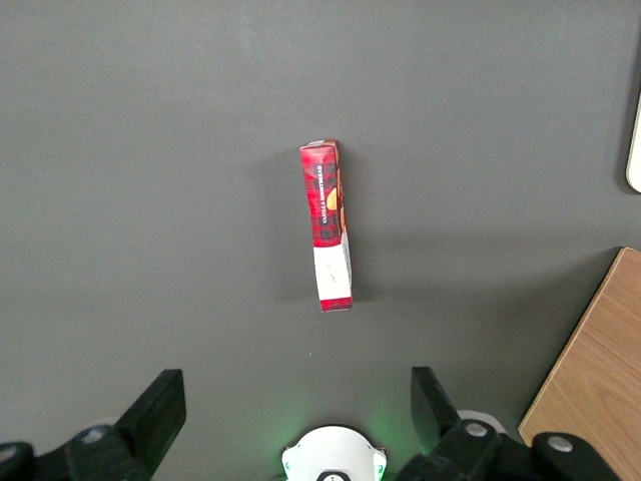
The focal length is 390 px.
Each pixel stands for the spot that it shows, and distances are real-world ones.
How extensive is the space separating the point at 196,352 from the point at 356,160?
412mm

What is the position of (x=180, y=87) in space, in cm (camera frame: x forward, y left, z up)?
(52.7, 19.4, 21.6)

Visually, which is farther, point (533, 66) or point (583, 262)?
point (583, 262)

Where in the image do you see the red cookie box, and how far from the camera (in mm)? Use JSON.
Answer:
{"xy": [329, 226], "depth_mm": 474}

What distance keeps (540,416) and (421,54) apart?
0.58 meters

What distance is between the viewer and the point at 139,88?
52.9 centimetres

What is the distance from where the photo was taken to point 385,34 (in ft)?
1.64

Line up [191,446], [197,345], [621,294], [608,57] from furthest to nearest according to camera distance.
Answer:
1. [191,446]
2. [197,345]
3. [621,294]
4. [608,57]

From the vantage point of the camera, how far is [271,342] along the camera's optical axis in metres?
0.65

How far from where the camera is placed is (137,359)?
667mm

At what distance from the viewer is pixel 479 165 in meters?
0.54

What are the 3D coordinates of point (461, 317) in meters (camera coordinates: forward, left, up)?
(0.617, -0.220, -0.114)

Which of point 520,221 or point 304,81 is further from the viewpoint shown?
point 520,221

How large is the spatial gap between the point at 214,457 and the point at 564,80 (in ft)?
2.74

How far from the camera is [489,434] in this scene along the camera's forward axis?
0.10m

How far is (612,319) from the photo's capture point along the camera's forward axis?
1.793 feet

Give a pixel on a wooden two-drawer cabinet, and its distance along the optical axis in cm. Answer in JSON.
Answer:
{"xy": [592, 381], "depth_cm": 54.4}

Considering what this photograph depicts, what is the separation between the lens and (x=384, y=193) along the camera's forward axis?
562 mm

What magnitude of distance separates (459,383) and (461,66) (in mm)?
494
